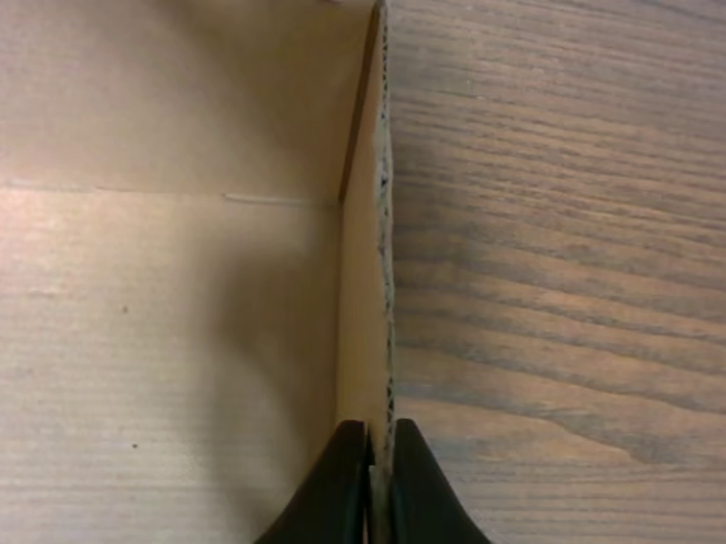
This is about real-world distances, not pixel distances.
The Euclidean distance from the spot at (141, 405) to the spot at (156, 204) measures 6.9 cm.
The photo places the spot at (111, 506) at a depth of 15.3 cm.
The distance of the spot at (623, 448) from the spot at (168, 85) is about 19.1 cm.
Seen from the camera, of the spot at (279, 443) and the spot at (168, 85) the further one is the spot at (279, 443).
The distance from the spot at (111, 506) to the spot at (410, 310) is 11.5 cm.
